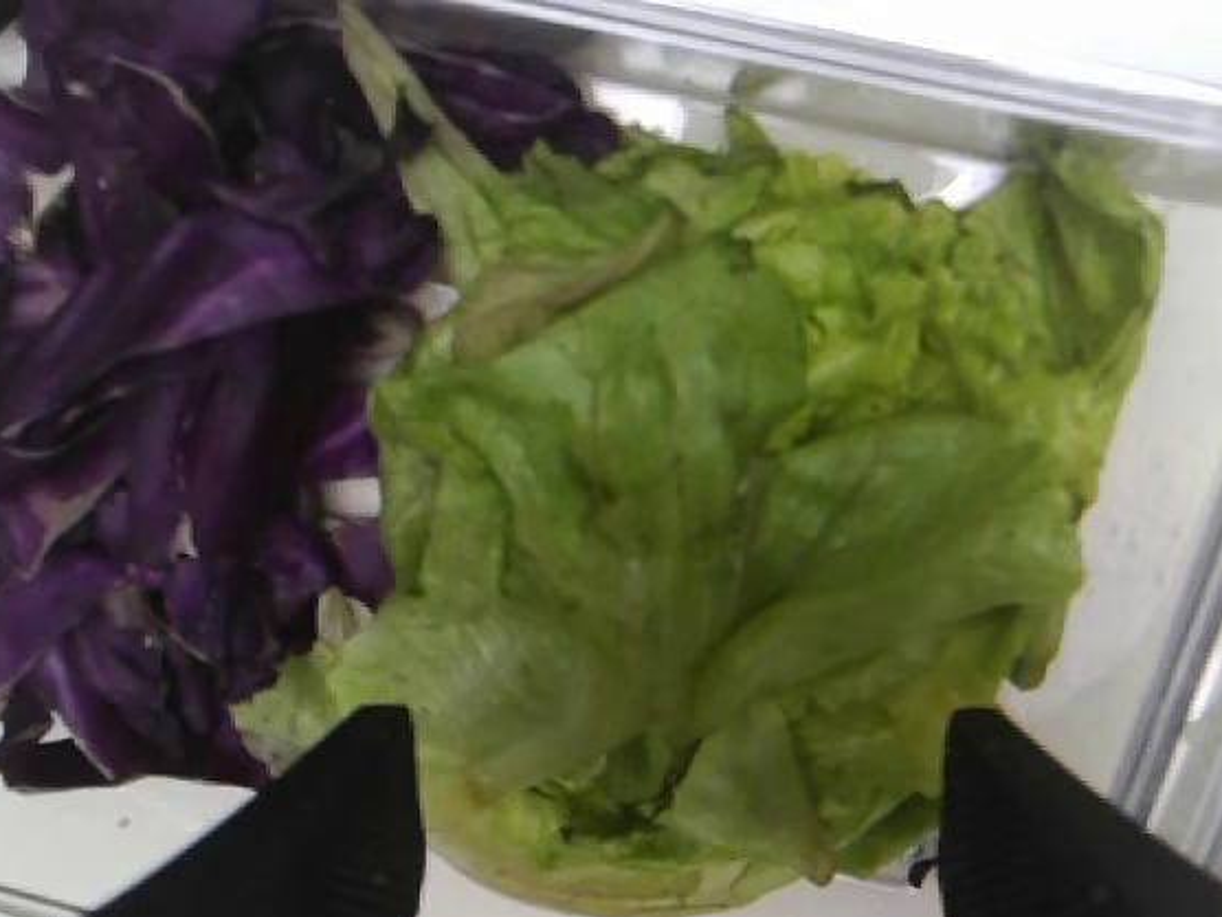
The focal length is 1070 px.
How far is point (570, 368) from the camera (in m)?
0.128
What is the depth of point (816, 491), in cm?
14.5
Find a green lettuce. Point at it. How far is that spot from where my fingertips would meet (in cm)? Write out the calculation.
Where the fingertips would meet: pixel (681, 791), depth ≈ 11.9 cm
Green lettuce: pixel (748, 434), depth ≈ 13.8 cm
Forward = object depth - fingertip depth = 13.8 - 11.9 = 1.9 cm
Right of the fingertips ≈ 0.9 cm
Down from the fingertips ≈ -4.1 cm
Straight-line distance = sqrt(forward^2 + right^2 + down^2) = sqrt(1.9^2 + 0.9^2 + (-4.1)^2) = 4.6 cm
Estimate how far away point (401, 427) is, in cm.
14.0
